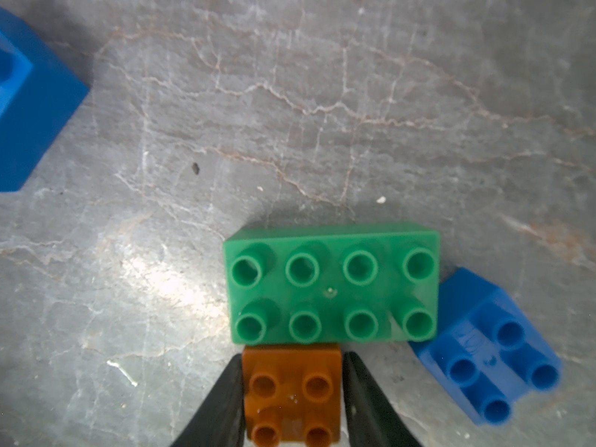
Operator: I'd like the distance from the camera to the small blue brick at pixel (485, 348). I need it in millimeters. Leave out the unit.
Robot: 76
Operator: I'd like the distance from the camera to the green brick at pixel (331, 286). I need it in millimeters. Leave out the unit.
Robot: 74
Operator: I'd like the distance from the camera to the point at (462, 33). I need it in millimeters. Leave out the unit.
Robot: 82
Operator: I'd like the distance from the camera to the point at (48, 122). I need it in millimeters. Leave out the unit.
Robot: 84
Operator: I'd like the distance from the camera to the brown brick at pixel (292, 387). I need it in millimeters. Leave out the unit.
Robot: 78
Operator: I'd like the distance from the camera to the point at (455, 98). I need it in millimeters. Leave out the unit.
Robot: 85
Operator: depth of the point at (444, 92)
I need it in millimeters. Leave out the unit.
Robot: 85
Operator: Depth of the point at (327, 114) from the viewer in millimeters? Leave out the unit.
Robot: 87
